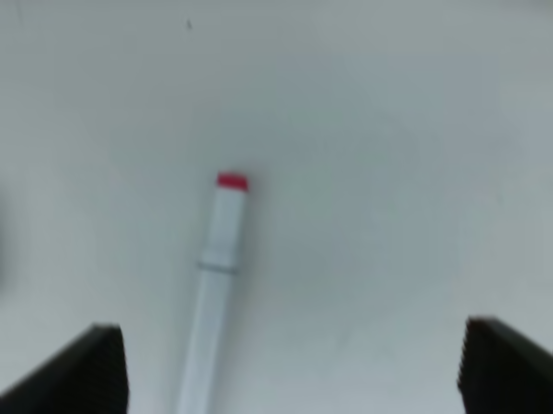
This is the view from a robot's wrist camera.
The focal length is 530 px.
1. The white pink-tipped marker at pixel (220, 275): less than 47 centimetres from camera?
yep
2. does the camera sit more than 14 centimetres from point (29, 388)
nope
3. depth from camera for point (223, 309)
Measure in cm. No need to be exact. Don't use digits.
twenty centimetres
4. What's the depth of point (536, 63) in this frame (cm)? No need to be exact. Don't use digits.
twenty-two centimetres
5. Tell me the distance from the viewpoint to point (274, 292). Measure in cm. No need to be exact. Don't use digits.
twenty-one centimetres
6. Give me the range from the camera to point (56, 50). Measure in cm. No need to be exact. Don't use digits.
twenty-one centimetres
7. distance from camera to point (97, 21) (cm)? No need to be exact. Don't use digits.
twenty-one centimetres
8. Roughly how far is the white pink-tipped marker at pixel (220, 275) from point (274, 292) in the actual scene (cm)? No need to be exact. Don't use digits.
three centimetres
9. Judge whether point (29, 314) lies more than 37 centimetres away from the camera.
nope
